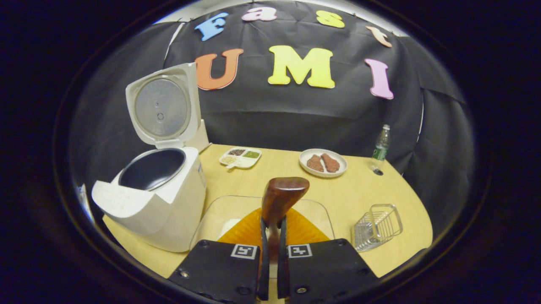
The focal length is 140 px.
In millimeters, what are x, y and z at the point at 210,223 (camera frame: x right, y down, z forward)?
(-143, 183, 258)

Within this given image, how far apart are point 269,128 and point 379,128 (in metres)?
0.67

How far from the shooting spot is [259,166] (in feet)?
1.69

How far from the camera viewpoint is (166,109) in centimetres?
25.7

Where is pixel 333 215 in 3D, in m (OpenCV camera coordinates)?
(0.160, 0.176, 0.290)

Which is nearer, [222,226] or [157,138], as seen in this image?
[222,226]

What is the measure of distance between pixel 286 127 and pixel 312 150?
207 mm

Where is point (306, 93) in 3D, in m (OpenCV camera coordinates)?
(0.180, -0.359, 0.621)

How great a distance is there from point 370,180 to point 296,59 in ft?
2.48

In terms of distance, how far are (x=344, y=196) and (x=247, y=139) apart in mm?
588

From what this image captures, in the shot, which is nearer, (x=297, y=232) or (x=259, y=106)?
(x=297, y=232)

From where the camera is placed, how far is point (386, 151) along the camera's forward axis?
0.42m

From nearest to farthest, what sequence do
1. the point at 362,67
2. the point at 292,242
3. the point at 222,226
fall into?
1. the point at 292,242
2. the point at 222,226
3. the point at 362,67

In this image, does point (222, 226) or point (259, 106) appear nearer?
point (222, 226)

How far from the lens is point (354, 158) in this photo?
0.57 meters

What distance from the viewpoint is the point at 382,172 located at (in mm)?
447

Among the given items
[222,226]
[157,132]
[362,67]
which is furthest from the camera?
[362,67]

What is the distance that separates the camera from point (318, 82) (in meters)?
0.59

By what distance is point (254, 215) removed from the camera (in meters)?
0.12

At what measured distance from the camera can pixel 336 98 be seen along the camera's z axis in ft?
1.97

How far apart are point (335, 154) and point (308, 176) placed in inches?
8.03

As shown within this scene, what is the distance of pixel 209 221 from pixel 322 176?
390mm

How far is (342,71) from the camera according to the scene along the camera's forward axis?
1.743ft
